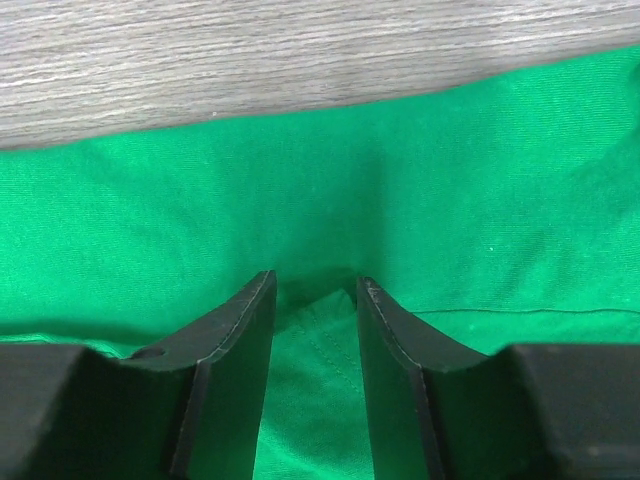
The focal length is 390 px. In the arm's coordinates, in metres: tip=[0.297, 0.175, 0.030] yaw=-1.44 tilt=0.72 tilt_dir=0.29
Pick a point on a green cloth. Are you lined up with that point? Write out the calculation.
Green cloth: pixel (485, 197)
Spot straight below the gripper: (316, 282)
Offset right in the image ≈ 0.062 m
Offset up in the image ≈ 0.034 m
Image right, in the arm's axes = (cos(yaw), sin(yaw)) = (cos(-1.44), sin(-1.44)) = (0.130, -0.991)
Image up, in the arm's axes = (-sin(yaw), cos(yaw)) = (0.991, 0.130)
Move = offset right * image right + offset up * image up = 0.062 * (0.130, -0.991) + 0.034 * (0.991, 0.130) = (0.042, -0.057) m
Goal = tip + move = (0.297, 0.175) + (0.042, -0.057) = (0.339, 0.118) m
Length of the move = sqrt(0.042^2 + (-0.057)^2) = 0.071 m
Lined up (within 0.02 m)? 0.071 >= 0.02, so no
